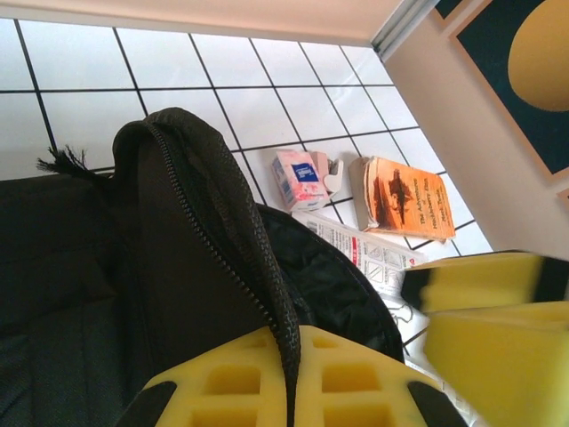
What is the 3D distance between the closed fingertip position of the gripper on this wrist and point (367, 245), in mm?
388

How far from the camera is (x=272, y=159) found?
1.524 feet

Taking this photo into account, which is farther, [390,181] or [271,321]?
[390,181]

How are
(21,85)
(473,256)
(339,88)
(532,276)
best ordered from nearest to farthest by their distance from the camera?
1. (532,276)
2. (473,256)
3. (21,85)
4. (339,88)

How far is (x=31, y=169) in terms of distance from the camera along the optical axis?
12.76 inches

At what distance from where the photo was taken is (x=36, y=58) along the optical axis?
0.372 meters

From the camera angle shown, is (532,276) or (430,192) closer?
(532,276)

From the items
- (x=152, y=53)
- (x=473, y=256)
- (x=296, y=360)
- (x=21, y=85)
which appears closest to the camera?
(x=296, y=360)

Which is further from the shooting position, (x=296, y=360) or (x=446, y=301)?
(x=446, y=301)

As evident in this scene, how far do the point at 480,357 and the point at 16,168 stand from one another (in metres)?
0.381

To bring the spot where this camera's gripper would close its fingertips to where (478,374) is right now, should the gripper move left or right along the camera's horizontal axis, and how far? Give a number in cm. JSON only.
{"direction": "right", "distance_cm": 5.0}

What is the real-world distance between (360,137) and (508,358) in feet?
1.696

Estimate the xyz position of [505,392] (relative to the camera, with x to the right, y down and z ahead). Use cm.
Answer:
(5.4, 4.3, 8.5)

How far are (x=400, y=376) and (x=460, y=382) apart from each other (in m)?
0.042

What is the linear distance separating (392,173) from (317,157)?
126mm

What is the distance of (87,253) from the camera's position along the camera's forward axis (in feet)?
0.974

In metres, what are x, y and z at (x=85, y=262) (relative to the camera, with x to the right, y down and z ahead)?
(-0.166, 0.040, 0.294)

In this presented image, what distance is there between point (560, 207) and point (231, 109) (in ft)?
1.854

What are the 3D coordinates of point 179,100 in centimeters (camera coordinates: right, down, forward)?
(-12.9, -14.3, 43.6)

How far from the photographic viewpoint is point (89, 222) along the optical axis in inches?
11.99

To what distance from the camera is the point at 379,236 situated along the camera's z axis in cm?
49.3

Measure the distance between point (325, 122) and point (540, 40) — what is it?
37.9 cm

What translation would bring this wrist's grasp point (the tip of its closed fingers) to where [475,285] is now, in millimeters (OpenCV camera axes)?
(88, -2, 69)

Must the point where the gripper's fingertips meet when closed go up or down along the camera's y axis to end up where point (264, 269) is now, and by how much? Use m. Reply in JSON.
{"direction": "up", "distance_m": 0.023}

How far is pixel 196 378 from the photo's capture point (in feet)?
0.216

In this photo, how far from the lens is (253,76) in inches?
20.27

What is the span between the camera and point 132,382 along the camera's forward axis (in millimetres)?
268
